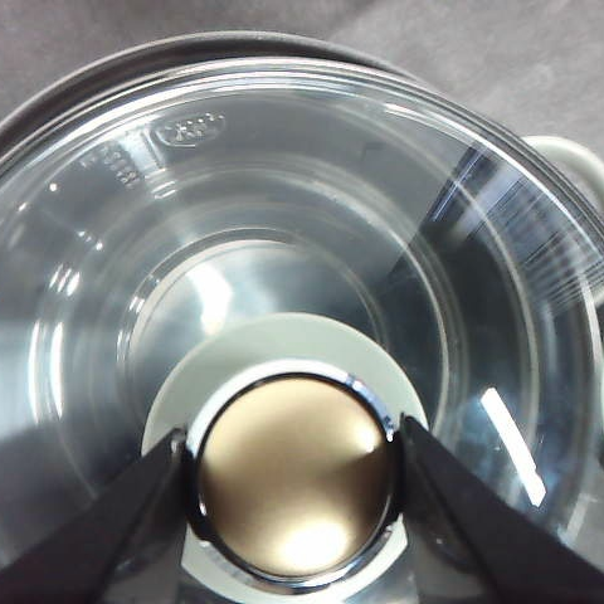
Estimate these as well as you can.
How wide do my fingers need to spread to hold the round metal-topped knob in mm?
Looks like 39 millimeters.
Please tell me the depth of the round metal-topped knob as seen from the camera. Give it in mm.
The depth is 116 millimeters.
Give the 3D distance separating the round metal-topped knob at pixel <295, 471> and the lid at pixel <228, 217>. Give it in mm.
I get 165 millimeters.
